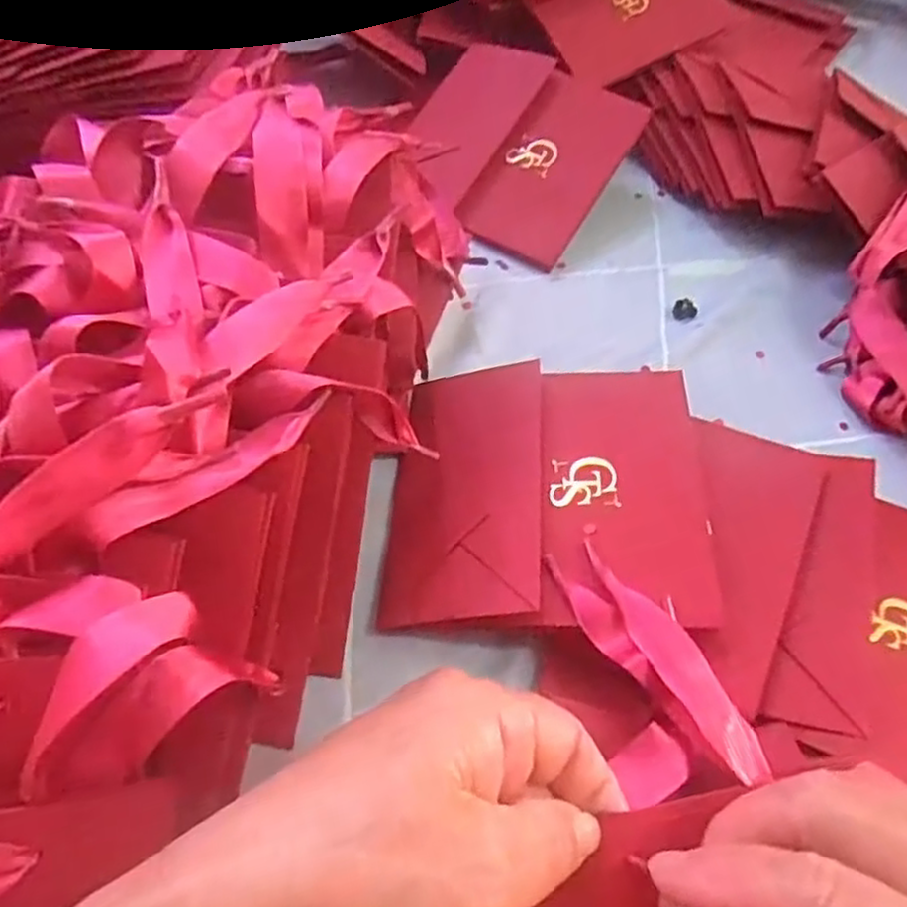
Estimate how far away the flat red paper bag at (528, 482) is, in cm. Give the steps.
Endpoints: (383, 564), (716, 564)
Real size ≈ 15.3 cm
Size in pixels = 716 - 383 = 333 px
Focal length ≈ 720 px
Depth = focal length × real size / size in pixels = 720 × 15.3 / 333 = 33.1 cm
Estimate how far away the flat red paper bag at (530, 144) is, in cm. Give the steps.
Endpoints: (572, 76), (471, 234)
Real size ≈ 12.3 cm
Size in pixels = √((572 - 471)² + (234 - 76)²) = 188 px
Depth = focal length × real size / size in pixels = 720 × 12.3 / 188 = 47.1 cm
